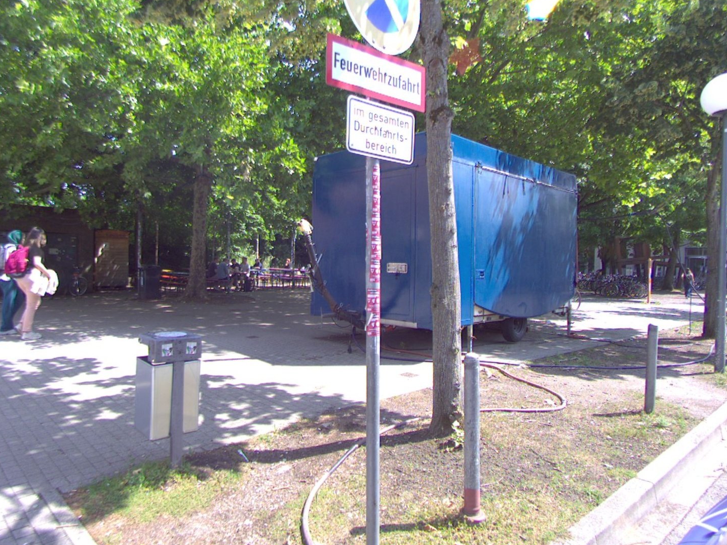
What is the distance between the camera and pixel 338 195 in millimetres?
7979

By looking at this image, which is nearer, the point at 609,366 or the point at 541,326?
the point at 609,366

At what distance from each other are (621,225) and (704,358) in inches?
1638

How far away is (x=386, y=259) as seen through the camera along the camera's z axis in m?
7.35

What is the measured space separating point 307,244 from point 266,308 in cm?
698

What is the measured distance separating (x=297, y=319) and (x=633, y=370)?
612cm

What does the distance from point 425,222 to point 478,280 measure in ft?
4.18

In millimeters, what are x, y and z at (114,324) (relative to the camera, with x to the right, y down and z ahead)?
(-4587, 926, 8823)

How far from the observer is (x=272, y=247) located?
31.1m

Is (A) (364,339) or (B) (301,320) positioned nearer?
(A) (364,339)

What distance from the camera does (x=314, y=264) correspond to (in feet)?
22.3

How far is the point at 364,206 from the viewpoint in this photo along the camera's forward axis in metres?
7.63

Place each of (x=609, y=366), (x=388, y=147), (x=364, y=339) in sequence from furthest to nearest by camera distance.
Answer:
(x=364, y=339) > (x=609, y=366) > (x=388, y=147)

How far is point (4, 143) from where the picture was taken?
911 cm

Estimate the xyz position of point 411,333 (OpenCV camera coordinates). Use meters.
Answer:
(0.84, 1.05, 9.11)

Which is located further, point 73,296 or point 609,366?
point 73,296

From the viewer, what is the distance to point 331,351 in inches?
283

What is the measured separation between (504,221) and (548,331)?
3648 millimetres

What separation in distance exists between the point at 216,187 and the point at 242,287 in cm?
1236

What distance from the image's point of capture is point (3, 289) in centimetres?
731

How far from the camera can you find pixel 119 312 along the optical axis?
1156 centimetres

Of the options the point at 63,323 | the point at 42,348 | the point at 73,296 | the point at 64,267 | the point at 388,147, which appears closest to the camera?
the point at 388,147

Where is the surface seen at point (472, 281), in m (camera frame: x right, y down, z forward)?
(1.54, 0.13, 7.38)
